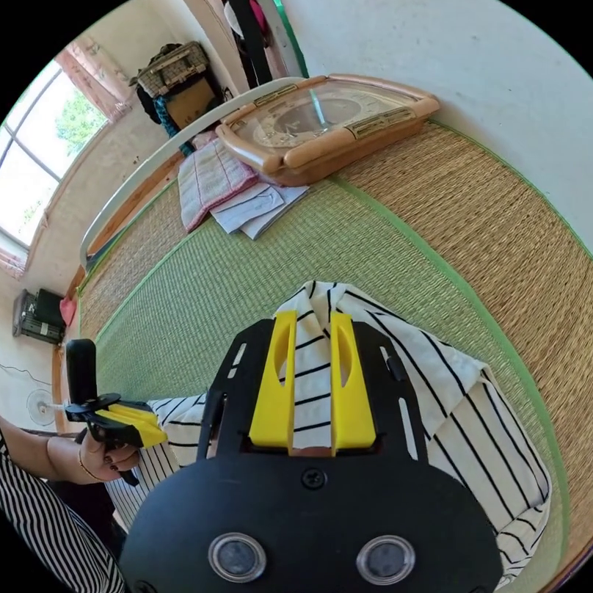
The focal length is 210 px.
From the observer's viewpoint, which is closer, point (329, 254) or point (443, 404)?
point (443, 404)

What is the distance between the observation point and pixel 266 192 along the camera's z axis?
32.6 centimetres

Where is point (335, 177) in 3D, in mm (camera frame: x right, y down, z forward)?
(57, -188, 297)

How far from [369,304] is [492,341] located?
0.148 m

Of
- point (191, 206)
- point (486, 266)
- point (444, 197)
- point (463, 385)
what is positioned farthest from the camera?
point (191, 206)

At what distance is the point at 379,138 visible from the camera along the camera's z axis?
258 millimetres

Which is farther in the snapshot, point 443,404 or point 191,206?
point 191,206

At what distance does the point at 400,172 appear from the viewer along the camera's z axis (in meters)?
0.268

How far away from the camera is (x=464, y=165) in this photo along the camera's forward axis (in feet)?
0.806

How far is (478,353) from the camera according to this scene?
15.7 cm

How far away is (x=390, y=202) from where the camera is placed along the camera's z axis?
9.88 inches

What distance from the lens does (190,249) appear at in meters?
0.346

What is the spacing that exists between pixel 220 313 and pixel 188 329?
0.064 meters

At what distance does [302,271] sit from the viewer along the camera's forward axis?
253 millimetres

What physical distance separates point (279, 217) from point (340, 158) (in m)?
0.128

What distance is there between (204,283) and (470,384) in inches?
14.29

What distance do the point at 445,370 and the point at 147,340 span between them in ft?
1.428

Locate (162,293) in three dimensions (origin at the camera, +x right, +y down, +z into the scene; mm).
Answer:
(-243, -11, 335)

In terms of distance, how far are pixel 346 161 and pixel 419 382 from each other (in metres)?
0.318

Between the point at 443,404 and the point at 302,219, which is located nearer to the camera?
the point at 443,404

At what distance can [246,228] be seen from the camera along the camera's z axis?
306 mm

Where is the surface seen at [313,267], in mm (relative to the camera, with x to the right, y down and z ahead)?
(20, -35, 249)

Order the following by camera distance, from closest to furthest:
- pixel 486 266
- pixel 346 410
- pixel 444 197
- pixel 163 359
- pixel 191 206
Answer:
1. pixel 346 410
2. pixel 486 266
3. pixel 444 197
4. pixel 163 359
5. pixel 191 206
